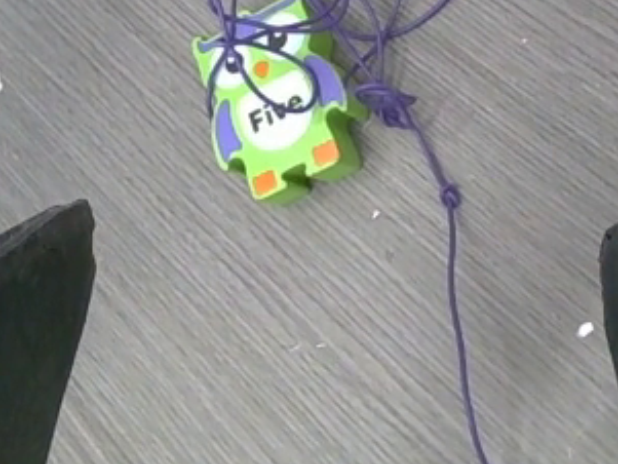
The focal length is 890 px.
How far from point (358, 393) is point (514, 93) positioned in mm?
115

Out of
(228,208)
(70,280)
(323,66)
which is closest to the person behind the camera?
(70,280)

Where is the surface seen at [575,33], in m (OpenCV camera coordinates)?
(0.088, -0.065, 0.282)

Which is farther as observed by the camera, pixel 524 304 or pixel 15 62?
pixel 15 62

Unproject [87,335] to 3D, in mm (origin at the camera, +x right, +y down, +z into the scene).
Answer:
(-88, 40, 366)

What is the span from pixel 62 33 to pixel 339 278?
171mm

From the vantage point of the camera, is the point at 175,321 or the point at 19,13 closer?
the point at 175,321

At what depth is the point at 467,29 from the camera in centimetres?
30.0

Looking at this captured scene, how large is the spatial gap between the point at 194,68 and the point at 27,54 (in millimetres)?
90

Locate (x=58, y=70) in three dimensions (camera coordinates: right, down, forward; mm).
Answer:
(-108, -70, 385)

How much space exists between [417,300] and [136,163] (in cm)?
13.2

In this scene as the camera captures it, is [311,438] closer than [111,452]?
Yes

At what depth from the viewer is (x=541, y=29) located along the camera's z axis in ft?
0.945

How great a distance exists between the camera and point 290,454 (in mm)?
321

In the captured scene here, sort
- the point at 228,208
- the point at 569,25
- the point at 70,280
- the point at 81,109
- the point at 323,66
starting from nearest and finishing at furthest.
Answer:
the point at 70,280 < the point at 569,25 < the point at 323,66 < the point at 228,208 < the point at 81,109

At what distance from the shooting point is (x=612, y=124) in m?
0.275

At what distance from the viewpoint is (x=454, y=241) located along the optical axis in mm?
288

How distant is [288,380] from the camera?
0.323 m

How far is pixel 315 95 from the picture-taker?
11.90 inches

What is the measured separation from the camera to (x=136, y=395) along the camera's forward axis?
0.353 metres

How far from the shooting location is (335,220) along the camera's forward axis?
0.319 m

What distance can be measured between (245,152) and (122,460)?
0.425 feet

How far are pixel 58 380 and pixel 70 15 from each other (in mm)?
280
